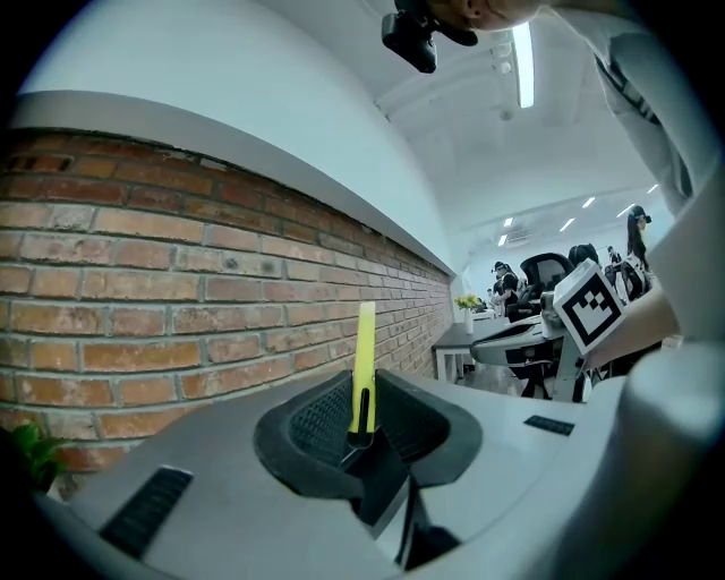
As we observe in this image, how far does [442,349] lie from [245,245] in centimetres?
133.9

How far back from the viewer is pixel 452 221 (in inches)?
93.69

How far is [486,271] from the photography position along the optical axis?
4763 mm

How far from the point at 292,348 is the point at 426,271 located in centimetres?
132.7

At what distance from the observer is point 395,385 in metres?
0.08

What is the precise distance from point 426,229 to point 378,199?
0.70 m

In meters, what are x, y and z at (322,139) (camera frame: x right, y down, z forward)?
(-0.119, -0.434, 0.408)

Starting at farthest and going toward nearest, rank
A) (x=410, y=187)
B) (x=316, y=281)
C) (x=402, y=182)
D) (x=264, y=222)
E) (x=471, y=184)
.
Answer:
(x=471, y=184), (x=410, y=187), (x=402, y=182), (x=316, y=281), (x=264, y=222)

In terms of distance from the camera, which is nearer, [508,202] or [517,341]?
[517,341]

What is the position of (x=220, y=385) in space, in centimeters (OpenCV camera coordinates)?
(-27.8, 19.4, 25.0)

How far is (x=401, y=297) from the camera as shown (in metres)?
0.95

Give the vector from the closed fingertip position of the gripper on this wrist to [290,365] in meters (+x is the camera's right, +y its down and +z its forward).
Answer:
(-0.185, 0.140, 0.271)

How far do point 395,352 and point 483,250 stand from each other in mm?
5646

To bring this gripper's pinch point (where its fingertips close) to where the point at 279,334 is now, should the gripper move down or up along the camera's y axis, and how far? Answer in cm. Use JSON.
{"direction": "down", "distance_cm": 6.2}

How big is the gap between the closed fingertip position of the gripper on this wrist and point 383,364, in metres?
0.65

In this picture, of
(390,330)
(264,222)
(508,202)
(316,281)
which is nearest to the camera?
(264,222)

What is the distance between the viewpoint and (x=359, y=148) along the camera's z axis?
594 mm

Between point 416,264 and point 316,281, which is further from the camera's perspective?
point 416,264

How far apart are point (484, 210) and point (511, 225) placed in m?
3.34

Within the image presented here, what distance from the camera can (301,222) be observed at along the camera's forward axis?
492mm

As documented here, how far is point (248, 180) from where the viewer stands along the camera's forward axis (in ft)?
1.19

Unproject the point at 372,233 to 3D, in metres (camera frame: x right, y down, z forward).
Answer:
(0.046, -0.259, 0.819)

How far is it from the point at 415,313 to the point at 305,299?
803 mm

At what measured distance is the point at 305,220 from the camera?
19.81 inches

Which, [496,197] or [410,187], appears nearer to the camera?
[410,187]

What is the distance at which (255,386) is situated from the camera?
0.30 meters

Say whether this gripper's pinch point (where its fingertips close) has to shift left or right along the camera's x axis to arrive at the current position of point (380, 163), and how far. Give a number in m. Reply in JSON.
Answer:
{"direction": "right", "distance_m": 0.077}
